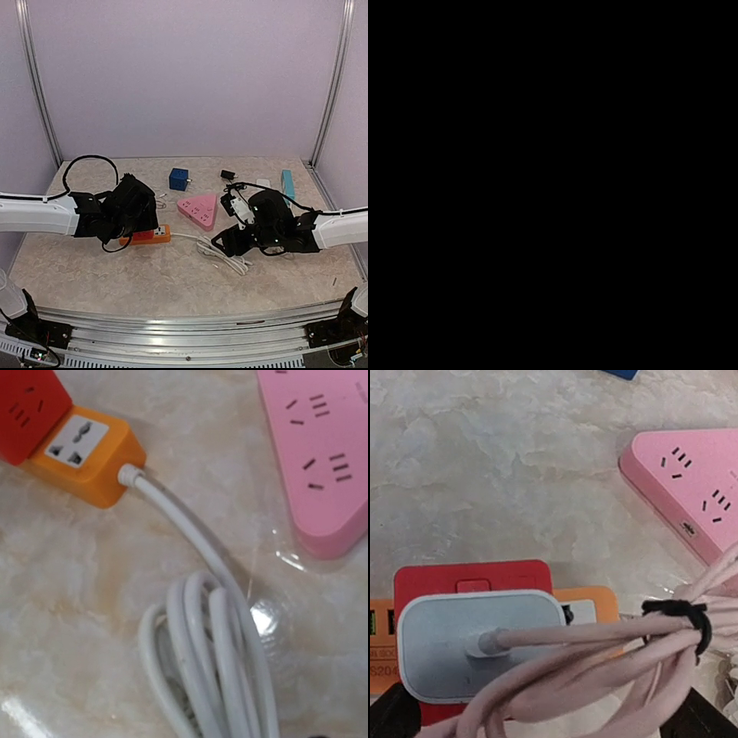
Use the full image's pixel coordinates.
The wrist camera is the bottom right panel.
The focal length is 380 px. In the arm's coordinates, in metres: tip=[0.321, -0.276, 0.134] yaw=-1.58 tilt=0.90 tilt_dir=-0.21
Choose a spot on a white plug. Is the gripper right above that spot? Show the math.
White plug: pixel (456, 646)
Where the gripper would land: (537, 700)
Gap right in the picture: about -0.022 m
Gap up in the picture: about 0.014 m
Picture right, in the arm's axes = (cos(yaw), sin(yaw)) = (cos(-1.58), sin(-1.58)) = (-0.009, -1.000)
Picture up, in the arm's axes = (-sin(yaw), cos(yaw)) = (1.000, -0.009)
Move = gap right * picture right + gap up * picture up = -0.022 * (-0.009, -1.000) + 0.014 * (1.000, -0.009) = (0.014, 0.022) m
Target = tip + move = (0.321, -0.276) + (0.014, 0.022) = (0.335, -0.254) m
Length of the move = sqrt(0.014^2 + 0.022^2) = 0.026 m
Lined up (within 0.02 m)? 0.026 >= 0.02, so no
